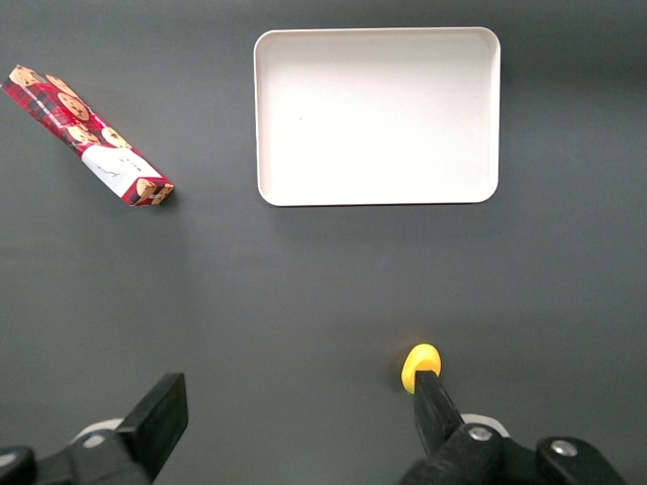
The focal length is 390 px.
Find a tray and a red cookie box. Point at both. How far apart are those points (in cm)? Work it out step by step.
Tray: at (377, 193), depth ~ 60.0 cm
Red cookie box: at (86, 136), depth ~ 52.7 cm
Offset in the image plane ~ 40.9 cm
Depth offset = 60.0 - 52.7 = 7.3 cm
Distance = sqrt(offset in the image plane**2 + depth offset**2) = sqrt(40.9**2 + 7.3**2) = 41.5 cm
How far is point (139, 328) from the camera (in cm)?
62.3
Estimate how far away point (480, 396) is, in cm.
63.4
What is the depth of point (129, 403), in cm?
63.8
